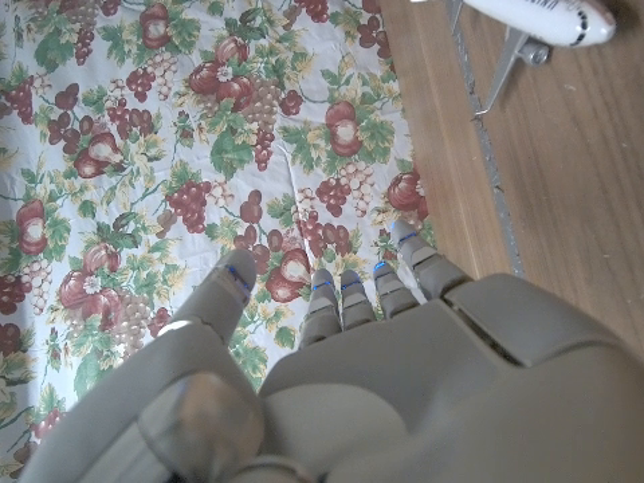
closer: the surface at (319, 61) or the airplane seen at (538, 20)	the airplane seen at (538, 20)
far object the surface at (247, 318) vs the surface at (541, 175)	the surface at (247, 318)
d(the surface at (319, 61), the airplane seen at (538, 20))	19.5 inches
sensor-to-surface at (294, 101) distance	22.0 inches
the surface at (27, 452) depth	21.6 inches
